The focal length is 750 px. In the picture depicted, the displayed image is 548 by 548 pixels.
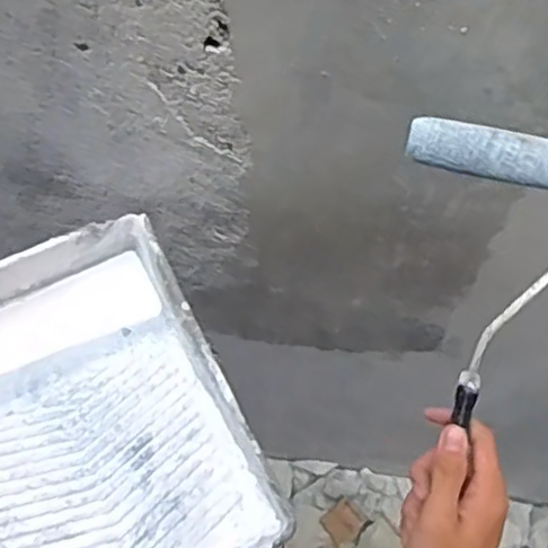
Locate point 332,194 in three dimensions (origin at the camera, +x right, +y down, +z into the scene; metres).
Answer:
(0.054, -0.074, 0.697)

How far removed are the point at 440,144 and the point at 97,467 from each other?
0.417m

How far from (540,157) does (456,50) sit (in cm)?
9.3

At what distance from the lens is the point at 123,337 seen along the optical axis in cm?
75.0

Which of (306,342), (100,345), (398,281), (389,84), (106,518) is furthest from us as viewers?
(306,342)

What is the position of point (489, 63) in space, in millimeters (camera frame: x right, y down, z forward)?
(150, -146, 514)

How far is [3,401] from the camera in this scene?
2.326 feet

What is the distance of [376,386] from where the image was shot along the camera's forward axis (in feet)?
4.014

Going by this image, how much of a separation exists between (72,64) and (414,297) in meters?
0.459

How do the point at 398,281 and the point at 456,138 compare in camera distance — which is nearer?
the point at 456,138

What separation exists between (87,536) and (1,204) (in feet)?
1.191

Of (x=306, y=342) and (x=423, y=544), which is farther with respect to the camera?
(x=306, y=342)

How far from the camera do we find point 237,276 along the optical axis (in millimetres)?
889

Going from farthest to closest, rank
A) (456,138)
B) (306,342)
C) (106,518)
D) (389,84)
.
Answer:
1. (306,342)
2. (106,518)
3. (389,84)
4. (456,138)

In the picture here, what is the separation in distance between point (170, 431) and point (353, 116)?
33.0 centimetres

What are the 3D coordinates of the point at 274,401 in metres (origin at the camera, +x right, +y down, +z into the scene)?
(0.001, 0.213, 1.251)

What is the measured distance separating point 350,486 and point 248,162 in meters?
1.097

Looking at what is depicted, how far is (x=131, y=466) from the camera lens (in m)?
0.680

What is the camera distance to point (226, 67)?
565 millimetres

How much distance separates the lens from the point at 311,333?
3.324 ft

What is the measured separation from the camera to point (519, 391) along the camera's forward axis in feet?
3.480

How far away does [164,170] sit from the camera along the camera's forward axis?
70.4 centimetres

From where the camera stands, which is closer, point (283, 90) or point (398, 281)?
point (283, 90)
